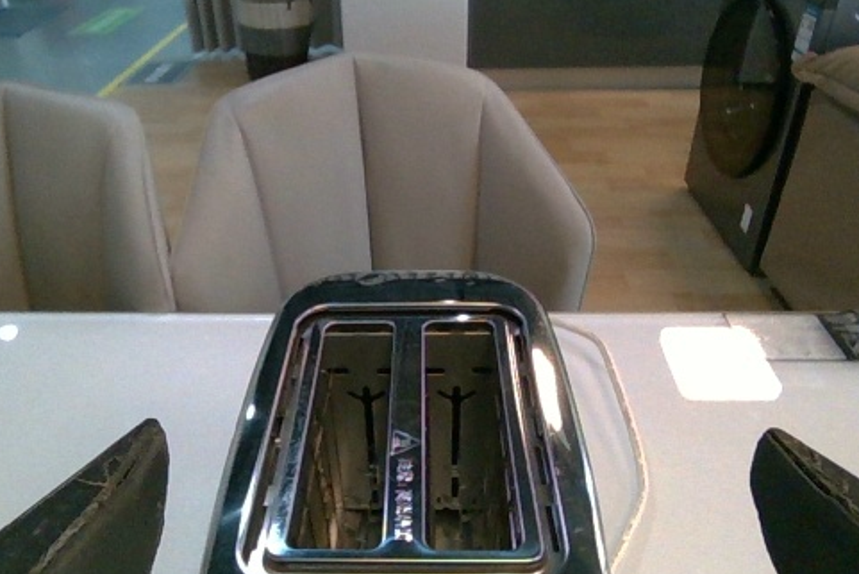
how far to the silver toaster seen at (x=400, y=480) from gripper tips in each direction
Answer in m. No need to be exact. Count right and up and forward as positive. (-0.01, -0.14, +0.13)
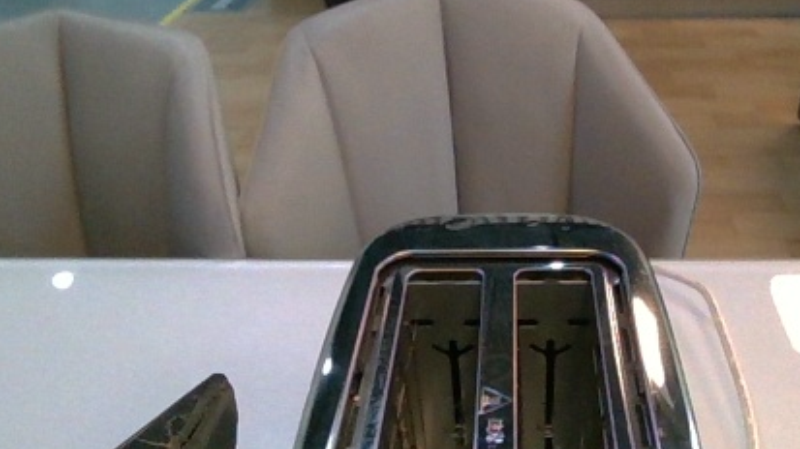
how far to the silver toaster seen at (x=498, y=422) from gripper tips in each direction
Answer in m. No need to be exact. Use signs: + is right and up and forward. (+0.00, -0.14, +0.14)
